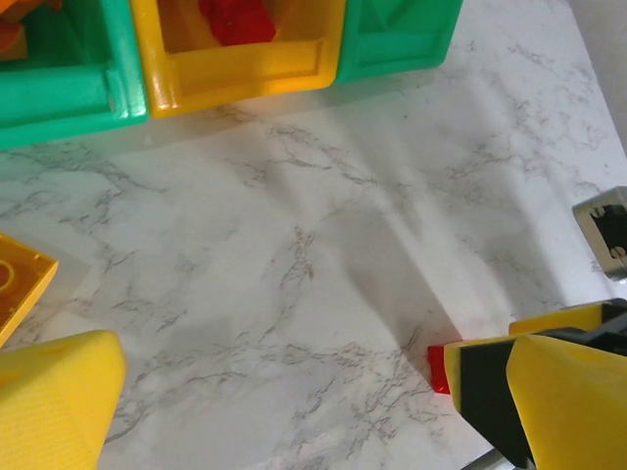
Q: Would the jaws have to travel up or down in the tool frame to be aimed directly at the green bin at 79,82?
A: In the gripper frame, the vertical direction toward the green bin at 79,82 is up.
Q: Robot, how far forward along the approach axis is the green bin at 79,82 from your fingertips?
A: 0.101 m forward.
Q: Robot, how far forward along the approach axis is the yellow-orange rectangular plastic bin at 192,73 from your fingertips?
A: 0.132 m forward.
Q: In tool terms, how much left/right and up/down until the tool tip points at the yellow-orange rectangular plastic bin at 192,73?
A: Go 0.062 m to the left and 0.049 m up.
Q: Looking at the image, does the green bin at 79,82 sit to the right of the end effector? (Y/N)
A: N
